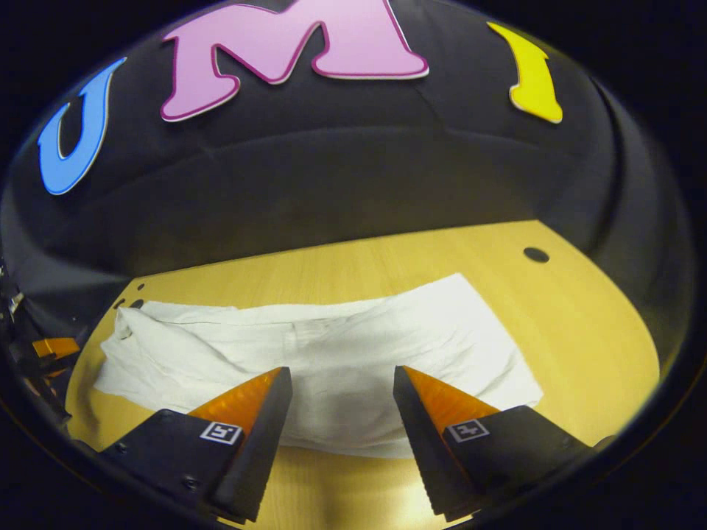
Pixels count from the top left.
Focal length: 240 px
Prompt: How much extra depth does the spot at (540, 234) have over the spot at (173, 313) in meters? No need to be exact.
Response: 0.09 m

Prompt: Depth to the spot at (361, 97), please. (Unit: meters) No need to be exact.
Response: 0.24 m

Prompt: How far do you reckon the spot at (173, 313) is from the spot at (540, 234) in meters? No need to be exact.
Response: 0.80 m

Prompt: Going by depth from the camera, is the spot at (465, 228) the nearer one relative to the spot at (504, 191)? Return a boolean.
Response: false

